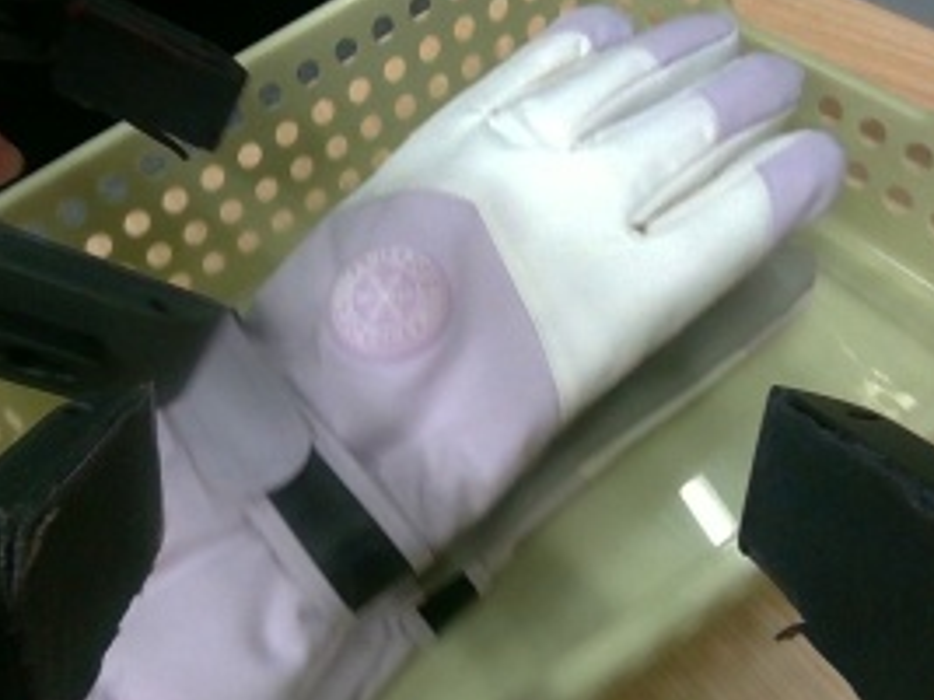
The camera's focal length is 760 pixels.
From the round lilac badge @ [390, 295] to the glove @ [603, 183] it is 59 mm.
